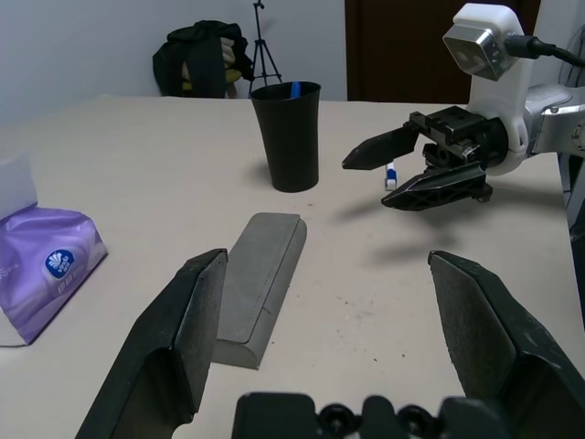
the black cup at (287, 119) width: 2.5 inches.
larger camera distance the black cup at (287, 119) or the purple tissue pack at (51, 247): The black cup.
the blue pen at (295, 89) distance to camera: 16.7 inches.
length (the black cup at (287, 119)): 5.1 inches.
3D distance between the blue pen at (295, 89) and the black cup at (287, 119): 2.6 inches.
